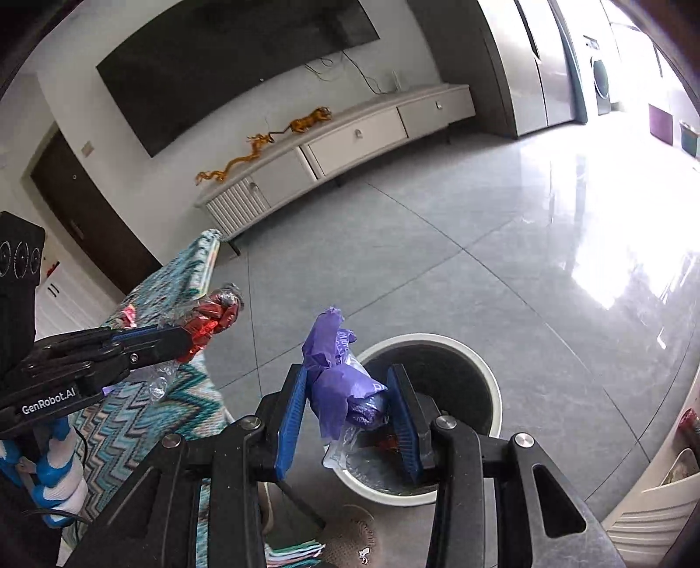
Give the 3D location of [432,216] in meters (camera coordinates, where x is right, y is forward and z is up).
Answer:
(0.342, 0.986, 0.346)

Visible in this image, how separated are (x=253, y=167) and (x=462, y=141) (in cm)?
126.8

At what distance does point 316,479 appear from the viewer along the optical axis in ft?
1.733

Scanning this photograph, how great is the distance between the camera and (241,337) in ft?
3.184

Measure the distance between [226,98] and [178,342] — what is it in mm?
1576

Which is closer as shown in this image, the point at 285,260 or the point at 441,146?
the point at 285,260

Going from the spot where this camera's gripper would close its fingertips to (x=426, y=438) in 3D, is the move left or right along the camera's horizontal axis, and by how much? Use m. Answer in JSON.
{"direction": "right", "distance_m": 0.022}

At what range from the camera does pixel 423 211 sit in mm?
1031

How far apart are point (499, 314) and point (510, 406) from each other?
0.249 m

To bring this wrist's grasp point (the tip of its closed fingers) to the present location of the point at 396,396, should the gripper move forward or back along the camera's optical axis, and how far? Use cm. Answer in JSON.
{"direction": "back", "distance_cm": 3.2}

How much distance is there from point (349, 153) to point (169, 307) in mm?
1309

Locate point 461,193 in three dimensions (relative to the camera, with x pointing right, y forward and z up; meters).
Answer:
(0.500, 1.017, 0.478)

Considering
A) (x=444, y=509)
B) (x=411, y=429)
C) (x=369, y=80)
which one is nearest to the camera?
(x=444, y=509)

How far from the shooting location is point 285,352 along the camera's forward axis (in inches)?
32.87

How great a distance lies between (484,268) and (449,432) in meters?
0.783

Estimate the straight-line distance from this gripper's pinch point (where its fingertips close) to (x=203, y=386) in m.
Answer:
0.178

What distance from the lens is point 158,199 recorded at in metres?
1.286

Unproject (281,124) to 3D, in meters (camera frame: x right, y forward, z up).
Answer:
(-0.379, 1.299, 1.064)

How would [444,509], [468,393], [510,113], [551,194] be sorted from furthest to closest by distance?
[510,113], [551,194], [468,393], [444,509]

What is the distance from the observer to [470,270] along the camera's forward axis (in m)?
0.749

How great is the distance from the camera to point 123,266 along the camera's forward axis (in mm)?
1890

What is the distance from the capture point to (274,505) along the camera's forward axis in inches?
20.02

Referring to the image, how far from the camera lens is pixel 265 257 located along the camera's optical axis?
128.0cm

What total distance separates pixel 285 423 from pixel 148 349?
0.341 ft

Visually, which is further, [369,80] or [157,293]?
[369,80]

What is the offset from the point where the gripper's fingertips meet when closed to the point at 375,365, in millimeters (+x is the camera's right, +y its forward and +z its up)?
(45, 284, -59)

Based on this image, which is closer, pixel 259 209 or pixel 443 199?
pixel 443 199
